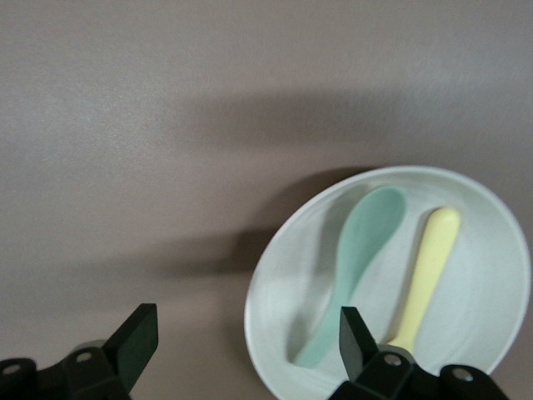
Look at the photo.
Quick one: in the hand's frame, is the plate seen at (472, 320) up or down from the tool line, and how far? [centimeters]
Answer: 3.8 down
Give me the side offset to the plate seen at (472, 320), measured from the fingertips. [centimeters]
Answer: 17.1 right
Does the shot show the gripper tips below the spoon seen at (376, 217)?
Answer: yes
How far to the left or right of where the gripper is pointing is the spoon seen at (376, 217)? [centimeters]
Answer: 8.2 right
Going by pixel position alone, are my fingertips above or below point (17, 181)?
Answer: below
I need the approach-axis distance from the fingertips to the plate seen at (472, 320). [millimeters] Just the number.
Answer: 86
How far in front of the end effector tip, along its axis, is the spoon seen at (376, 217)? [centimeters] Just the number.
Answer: 5.6
